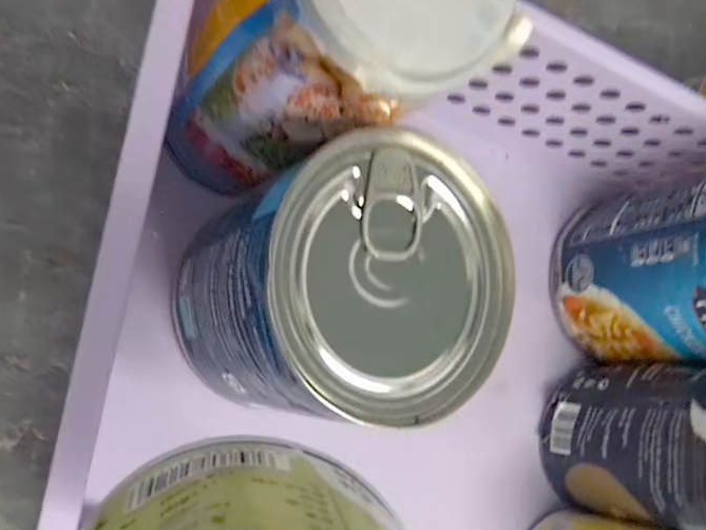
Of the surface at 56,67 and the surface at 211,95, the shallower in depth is the surface at 211,95.
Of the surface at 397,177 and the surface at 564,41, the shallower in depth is the surface at 397,177.
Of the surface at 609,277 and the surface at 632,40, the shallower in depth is the surface at 609,277.
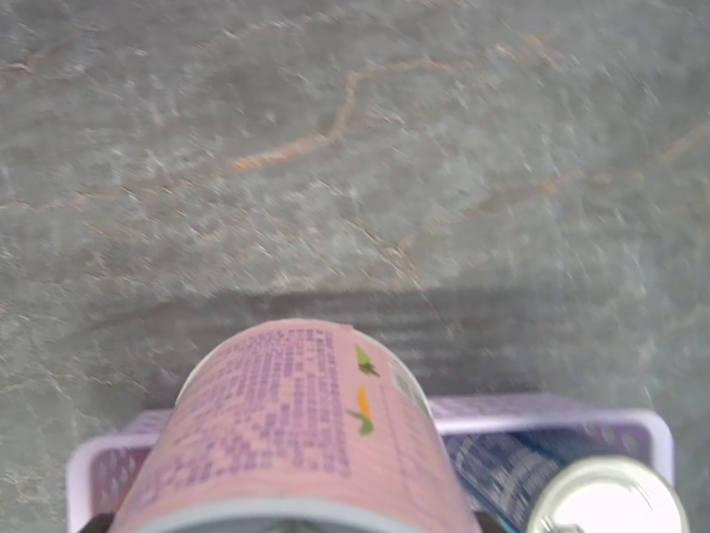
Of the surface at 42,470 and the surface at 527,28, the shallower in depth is the surface at 42,470.
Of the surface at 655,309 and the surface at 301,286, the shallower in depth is the surface at 301,286.
